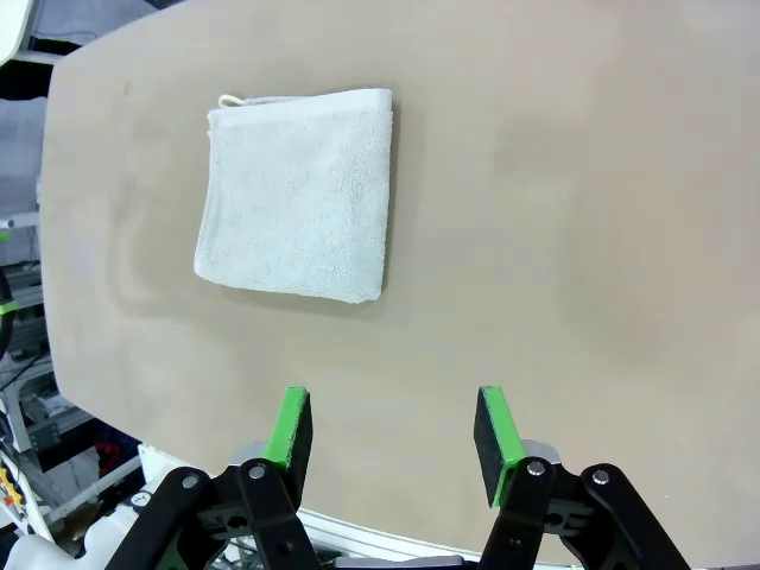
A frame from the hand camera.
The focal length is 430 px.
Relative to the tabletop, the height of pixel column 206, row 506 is 29.0 cm.
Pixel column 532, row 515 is 27.2 cm above the tabletop.
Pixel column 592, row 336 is 0.0 cm above the tabletop.
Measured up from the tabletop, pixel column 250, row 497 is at 28.6 cm.
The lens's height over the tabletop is 35.0 cm.
